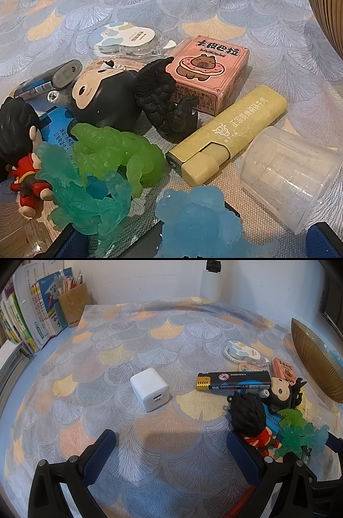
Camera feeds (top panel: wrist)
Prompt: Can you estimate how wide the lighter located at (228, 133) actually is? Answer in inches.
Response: 0.9

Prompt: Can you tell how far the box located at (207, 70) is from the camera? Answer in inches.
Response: 6.0

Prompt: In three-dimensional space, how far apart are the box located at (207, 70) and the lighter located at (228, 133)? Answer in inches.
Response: 1.8

